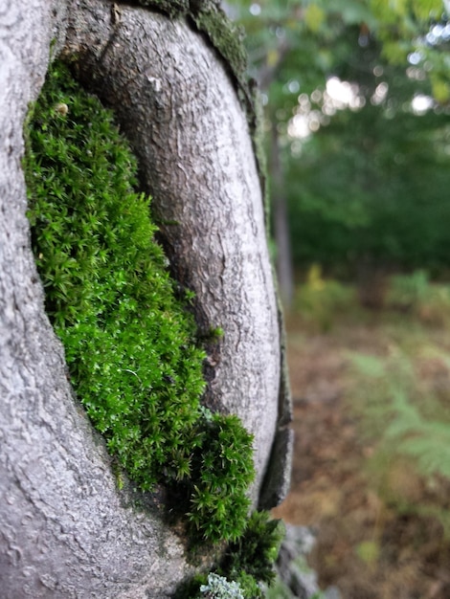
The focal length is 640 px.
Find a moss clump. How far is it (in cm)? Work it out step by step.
Location: (124, 313)
Endpoints: (48, 76), (213, 539)
Span in the image = sqrt((213 - 48)**2 + (539 - 76)**2) = 492 px
Physical span ~ 19.0 cm
Depth = focal length * physical span / span in the image = 640 * 19.0 / 492 = 24.7 cm
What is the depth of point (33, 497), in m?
0.232
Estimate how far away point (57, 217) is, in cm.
23.9
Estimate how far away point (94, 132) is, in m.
0.249
